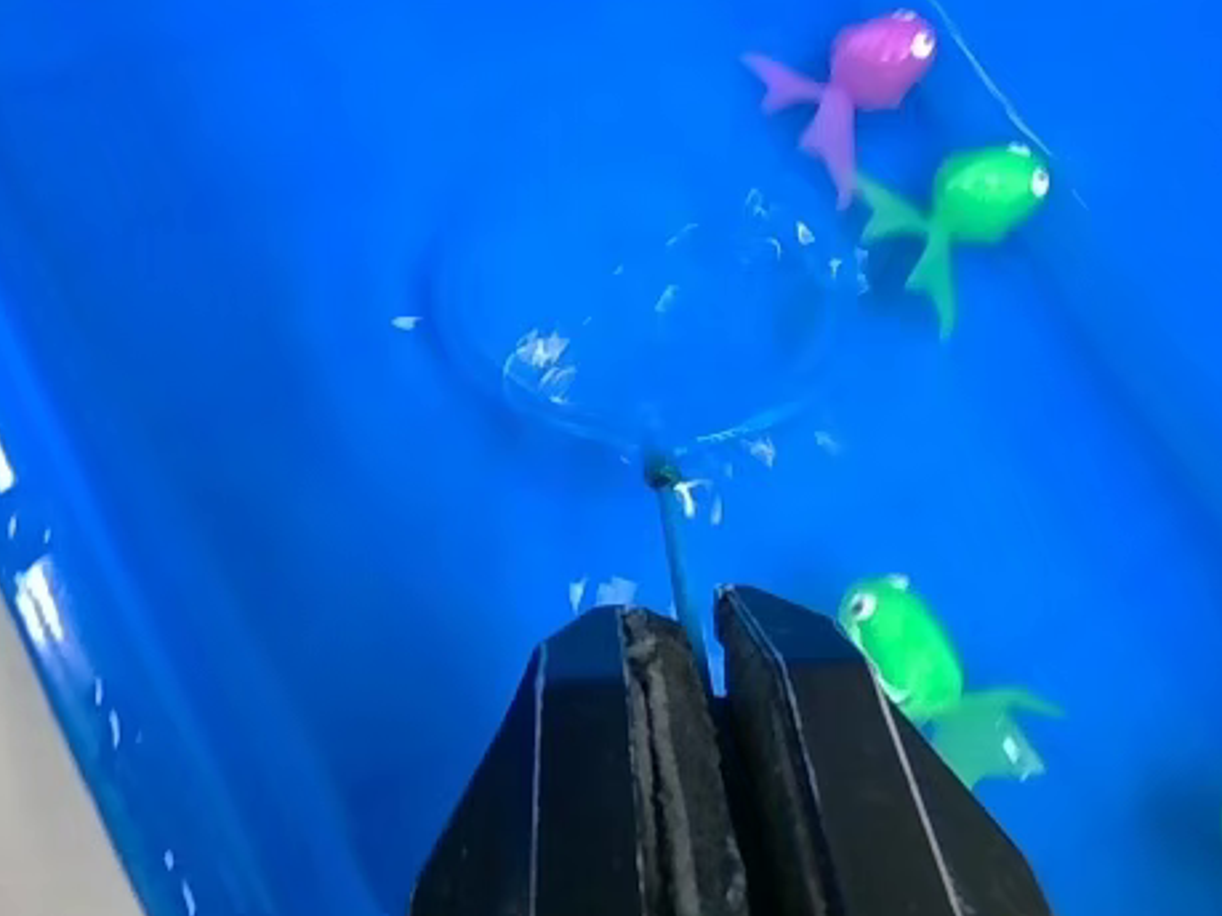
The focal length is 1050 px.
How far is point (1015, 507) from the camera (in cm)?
18.4
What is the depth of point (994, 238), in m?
0.20
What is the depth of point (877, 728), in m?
0.07
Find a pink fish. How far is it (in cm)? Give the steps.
Position in the image: (882, 57)
Endpoints: (816, 115), (929, 26)
Size in pixels = √((929 − 816)² + (115 − 26)²) = 144 px
Actual size ≈ 2.5 cm
Distance from the camera = focal length × actual size / size in pixels = 1050 × 2.5 / 144 = 18.2 cm
